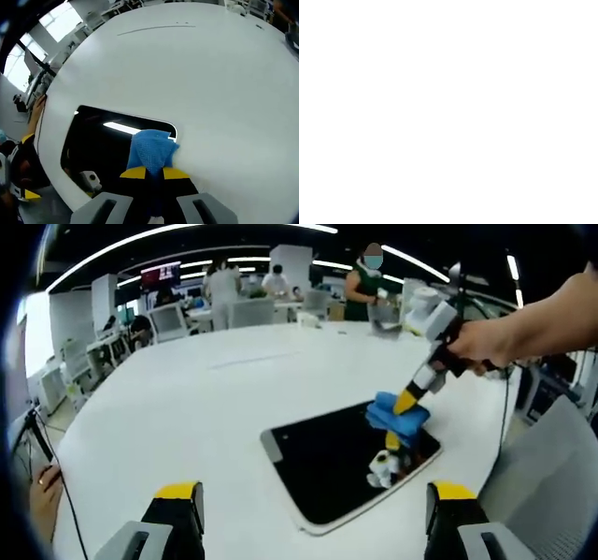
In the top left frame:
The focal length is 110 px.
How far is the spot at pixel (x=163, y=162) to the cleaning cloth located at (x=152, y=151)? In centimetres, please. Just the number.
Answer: 1.6
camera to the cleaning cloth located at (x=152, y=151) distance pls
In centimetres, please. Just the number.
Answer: 10.3
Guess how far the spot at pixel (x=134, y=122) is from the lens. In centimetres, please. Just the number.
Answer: 16.1
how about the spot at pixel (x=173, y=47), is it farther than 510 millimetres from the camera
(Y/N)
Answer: N.
